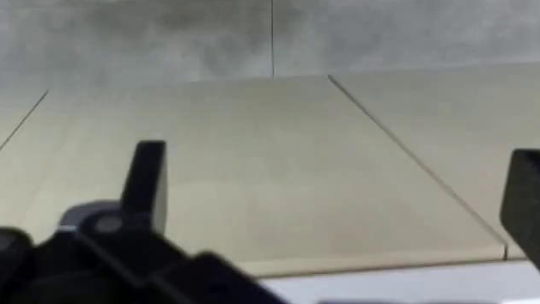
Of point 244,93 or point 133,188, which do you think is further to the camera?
point 244,93

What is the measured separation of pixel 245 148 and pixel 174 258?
23.38 inches

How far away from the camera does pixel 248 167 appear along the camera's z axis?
2.084 feet

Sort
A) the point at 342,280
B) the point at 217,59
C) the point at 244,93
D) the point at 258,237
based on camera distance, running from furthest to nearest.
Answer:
the point at 217,59 > the point at 244,93 > the point at 258,237 > the point at 342,280

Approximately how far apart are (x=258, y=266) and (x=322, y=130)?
34.0cm

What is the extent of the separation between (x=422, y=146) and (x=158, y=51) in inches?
20.96

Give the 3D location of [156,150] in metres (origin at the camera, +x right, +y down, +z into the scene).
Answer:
(-0.028, 0.000, 0.152)

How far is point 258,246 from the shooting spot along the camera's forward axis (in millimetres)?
475

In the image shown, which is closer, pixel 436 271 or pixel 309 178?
pixel 436 271

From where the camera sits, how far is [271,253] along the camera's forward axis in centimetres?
46.3

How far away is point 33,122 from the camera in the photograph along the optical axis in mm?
801

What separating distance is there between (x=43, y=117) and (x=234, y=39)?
14.64 inches

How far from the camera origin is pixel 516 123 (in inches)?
30.65

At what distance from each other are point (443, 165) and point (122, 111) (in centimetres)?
43.4

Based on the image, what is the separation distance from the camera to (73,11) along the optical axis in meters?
1.013

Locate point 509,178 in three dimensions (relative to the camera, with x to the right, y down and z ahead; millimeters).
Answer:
(59, 6, 163)

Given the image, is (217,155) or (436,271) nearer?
(436,271)

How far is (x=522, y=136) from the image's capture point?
72.8 centimetres

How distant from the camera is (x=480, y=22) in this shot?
1114 millimetres

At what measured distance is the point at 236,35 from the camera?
106.4 cm

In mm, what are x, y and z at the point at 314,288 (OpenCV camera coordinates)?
(29, 91, 438)

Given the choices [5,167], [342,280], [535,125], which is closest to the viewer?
[342,280]

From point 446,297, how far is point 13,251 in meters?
0.401
